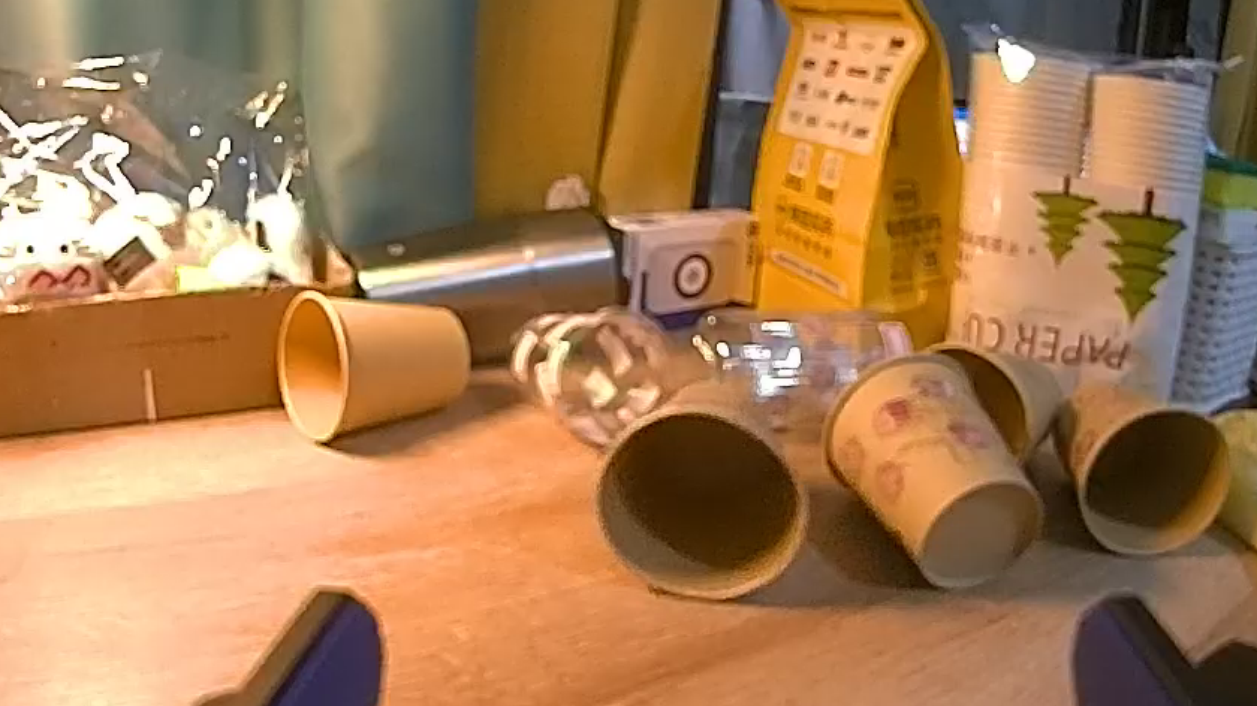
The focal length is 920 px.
**Where would you grab the yellow bag seen at [855, 196], its right or left side, to pull it out toward the nearest side edge of the image?**
right

**A crop window starts centred on the image; to bring it closer to the plain brown paper cup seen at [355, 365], should it slide right or left?**
left

**To put the plain brown paper cup at the image centre by turning the camera, should the camera turn left or right?**
left

**If this photo were rotated a quarter turn clockwise, which part would the cardboard box seen at [106, 358] end up in, top or bottom?**
top

